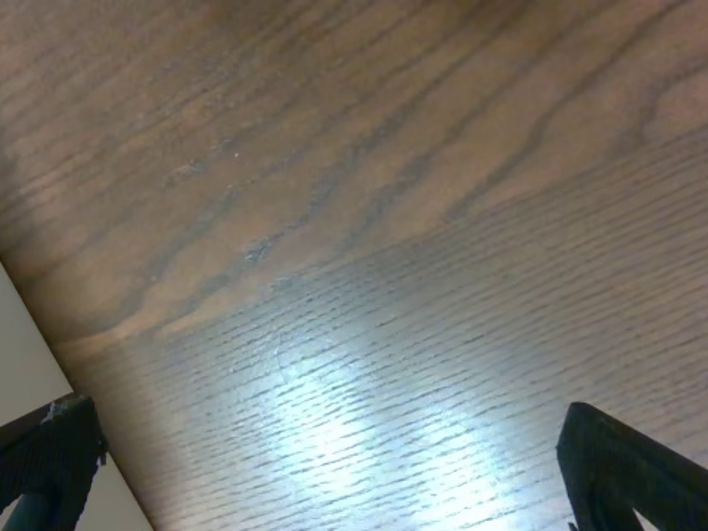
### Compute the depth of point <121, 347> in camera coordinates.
8.9 inches.

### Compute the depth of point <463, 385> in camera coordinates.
8.6 inches.

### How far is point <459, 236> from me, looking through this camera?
7.9 inches.

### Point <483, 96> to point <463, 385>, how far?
4.8 inches.

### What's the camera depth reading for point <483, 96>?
7.3 inches.

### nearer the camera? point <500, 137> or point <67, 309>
Point <500, 137>.

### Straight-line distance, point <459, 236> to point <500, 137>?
1.6 inches.

